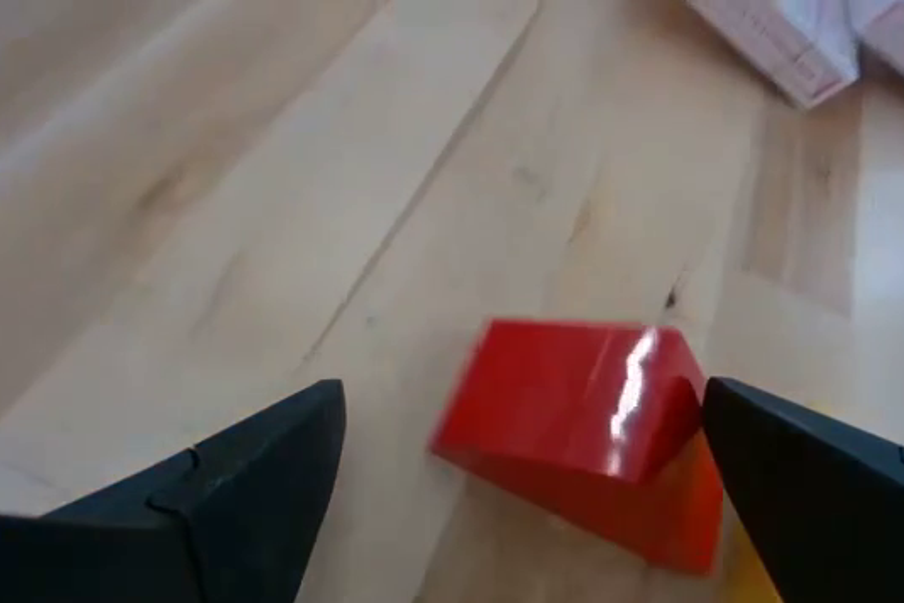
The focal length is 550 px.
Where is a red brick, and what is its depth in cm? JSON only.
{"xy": [589, 431], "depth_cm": 9.9}
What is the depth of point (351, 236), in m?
0.138
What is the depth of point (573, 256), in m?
0.151
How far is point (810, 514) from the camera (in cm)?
7.8
